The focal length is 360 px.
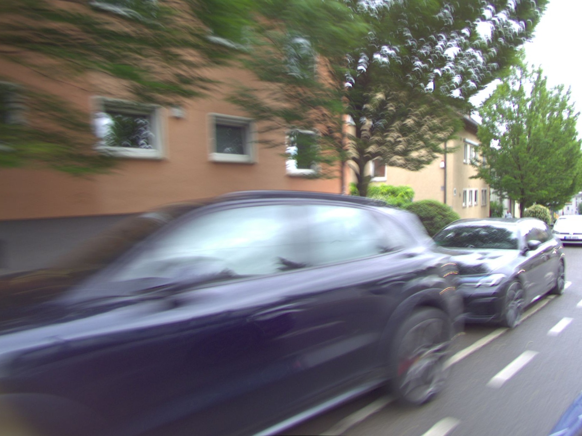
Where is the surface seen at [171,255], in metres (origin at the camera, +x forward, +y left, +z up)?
(3.64, 1.19, -0.36)

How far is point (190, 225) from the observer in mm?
1990

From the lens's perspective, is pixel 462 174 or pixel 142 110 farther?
pixel 462 174

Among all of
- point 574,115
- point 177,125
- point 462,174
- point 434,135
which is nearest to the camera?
point 434,135

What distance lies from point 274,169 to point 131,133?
14.2 ft

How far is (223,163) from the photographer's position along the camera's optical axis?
9420 millimetres

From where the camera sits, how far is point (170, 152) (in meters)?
8.49

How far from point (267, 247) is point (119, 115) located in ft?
10.1

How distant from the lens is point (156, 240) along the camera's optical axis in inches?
75.2

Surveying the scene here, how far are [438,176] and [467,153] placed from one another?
362 cm

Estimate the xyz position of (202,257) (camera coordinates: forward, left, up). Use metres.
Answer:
(3.52, 0.85, -0.36)

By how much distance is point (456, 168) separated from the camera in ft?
66.4

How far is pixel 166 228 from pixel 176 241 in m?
0.16

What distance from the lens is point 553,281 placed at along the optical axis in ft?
21.3

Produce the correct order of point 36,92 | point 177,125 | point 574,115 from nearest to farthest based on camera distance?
point 36,92
point 177,125
point 574,115

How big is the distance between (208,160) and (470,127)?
19544 millimetres

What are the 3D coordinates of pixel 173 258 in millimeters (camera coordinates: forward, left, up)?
(3513, 1124, -377)

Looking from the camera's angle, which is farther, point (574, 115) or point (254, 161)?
point (574, 115)

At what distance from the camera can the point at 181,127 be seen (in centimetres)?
866

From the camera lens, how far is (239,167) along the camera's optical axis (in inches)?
384

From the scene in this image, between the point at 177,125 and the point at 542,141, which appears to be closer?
the point at 177,125

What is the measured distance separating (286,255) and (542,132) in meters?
17.5

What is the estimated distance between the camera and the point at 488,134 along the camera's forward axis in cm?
1864
